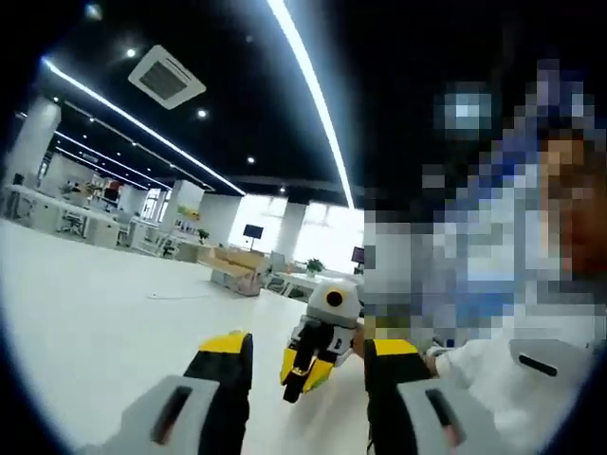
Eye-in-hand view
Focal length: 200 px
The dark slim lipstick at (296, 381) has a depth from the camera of 17 cm.
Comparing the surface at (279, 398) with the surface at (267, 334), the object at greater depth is the surface at (267, 334).
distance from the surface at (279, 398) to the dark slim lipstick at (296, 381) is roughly 14 cm
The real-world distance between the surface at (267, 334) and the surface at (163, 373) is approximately 34 cm.
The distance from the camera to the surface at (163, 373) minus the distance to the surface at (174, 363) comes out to -4 cm.
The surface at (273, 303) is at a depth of 88 cm.
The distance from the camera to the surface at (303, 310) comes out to 89 cm.
